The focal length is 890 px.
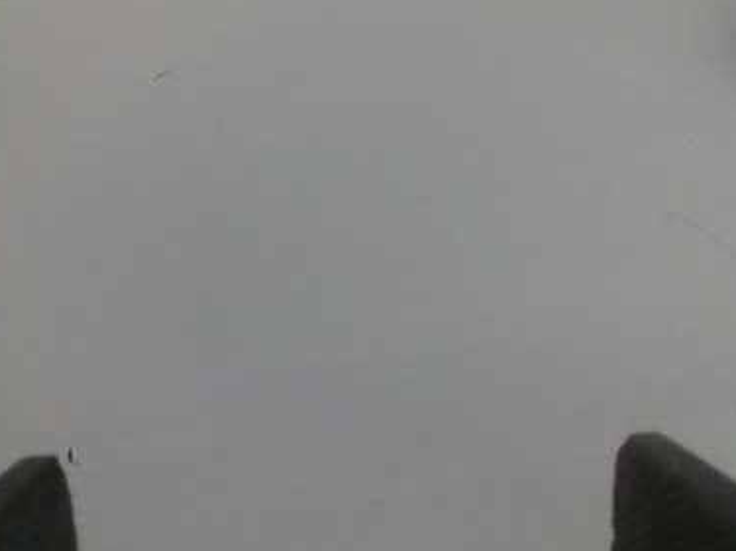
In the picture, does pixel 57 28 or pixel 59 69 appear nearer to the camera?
pixel 59 69

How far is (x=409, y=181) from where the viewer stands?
0.37 m

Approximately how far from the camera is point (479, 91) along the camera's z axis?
0.41 metres

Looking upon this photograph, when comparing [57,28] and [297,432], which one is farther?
[57,28]

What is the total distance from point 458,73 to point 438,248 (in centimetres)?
13.0

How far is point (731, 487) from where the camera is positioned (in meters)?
0.10

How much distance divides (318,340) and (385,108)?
0.492ft

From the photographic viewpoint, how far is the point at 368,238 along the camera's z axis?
34.4 centimetres

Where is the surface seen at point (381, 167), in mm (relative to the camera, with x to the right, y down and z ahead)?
(6, -46, 379)

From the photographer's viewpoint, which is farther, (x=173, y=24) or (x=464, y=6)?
(x=173, y=24)

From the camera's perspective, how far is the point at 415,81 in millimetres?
429

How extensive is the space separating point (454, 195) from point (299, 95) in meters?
0.12

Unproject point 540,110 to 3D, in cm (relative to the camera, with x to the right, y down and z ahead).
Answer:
(7.5, -7.2, 39.3)

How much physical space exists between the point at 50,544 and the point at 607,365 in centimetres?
20.6

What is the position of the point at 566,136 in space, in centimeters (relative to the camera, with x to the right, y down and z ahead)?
(8.3, -5.8, 37.6)

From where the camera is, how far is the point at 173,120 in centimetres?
43.7

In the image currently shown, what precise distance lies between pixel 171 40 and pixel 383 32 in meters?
0.12

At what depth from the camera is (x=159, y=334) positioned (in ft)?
1.05

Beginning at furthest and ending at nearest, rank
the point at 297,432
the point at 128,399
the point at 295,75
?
the point at 295,75, the point at 128,399, the point at 297,432

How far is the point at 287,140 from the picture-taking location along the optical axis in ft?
1.33

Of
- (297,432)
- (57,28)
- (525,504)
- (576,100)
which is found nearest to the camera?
(525,504)

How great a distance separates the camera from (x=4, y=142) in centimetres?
44.7
